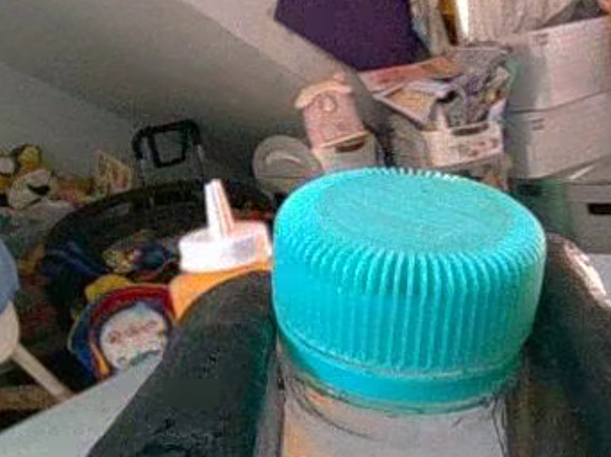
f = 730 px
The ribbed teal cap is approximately 1.1 inches in width.
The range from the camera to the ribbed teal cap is 2.7 inches.
